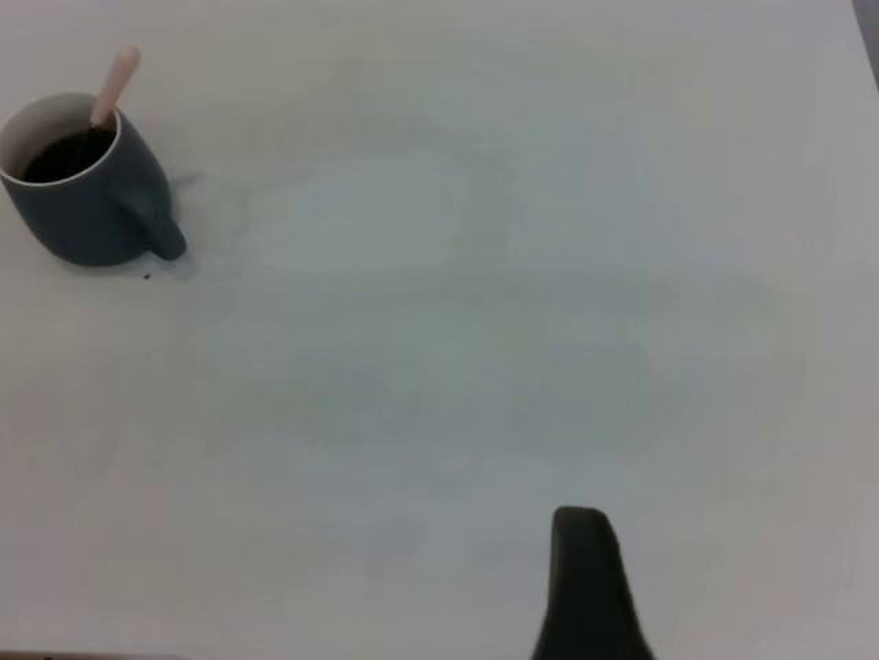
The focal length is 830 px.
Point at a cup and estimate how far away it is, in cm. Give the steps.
Location: (88, 208)
Opposite edges: (25, 222), (153, 154)
Apparent size = √((153 - 25)² + (222 - 154)²) = 145 px
Physical size ≈ 8.1 cm
Distance from the camera = focal length · physical size / apparent size = 830 · 8.1 / 145 = 46.4 cm
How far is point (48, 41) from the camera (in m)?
0.61
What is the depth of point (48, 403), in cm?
47.4
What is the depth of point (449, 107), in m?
0.57
